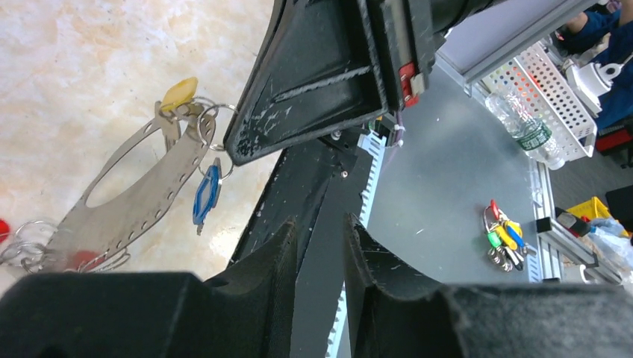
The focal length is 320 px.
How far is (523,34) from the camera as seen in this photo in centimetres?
61.0

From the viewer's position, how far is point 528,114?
692mm

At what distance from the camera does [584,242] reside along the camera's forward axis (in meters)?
0.725

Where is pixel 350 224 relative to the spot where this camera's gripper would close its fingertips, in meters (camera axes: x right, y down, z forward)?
(0.012, -0.001, -0.018)

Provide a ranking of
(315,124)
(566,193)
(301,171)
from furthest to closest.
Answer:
(566,193) → (301,171) → (315,124)

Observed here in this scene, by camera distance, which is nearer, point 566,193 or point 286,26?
point 286,26

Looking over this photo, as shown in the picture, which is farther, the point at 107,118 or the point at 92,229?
the point at 107,118

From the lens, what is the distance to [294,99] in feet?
0.507

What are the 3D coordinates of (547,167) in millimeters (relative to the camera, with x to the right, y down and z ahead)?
(530, -27, 750)

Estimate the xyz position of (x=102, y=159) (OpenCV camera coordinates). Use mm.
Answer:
(-184, -17, 269)

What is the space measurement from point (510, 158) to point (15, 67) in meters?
0.774

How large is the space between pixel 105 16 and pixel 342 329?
1.286 ft

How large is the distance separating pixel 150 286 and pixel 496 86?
2.739 feet

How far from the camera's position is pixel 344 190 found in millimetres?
394

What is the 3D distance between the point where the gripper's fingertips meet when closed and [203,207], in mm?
61

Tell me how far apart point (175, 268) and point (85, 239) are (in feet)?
0.240

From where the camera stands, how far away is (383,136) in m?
0.479

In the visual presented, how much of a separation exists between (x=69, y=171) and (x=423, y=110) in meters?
0.503

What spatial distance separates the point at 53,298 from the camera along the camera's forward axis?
32mm

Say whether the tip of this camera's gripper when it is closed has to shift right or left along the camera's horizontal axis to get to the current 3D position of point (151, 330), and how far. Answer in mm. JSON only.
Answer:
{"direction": "left", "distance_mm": 16}

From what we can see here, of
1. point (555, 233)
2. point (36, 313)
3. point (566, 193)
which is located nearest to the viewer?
point (36, 313)

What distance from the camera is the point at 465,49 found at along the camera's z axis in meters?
0.673

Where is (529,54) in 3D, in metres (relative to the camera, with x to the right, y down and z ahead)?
(0.523, -0.313, 0.802)

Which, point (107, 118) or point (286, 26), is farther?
point (107, 118)

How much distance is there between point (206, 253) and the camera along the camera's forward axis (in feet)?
0.934

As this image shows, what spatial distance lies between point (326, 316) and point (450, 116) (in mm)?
453

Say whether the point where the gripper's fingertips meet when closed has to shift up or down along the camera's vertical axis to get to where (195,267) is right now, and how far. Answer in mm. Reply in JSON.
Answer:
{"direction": "down", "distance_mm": 56}
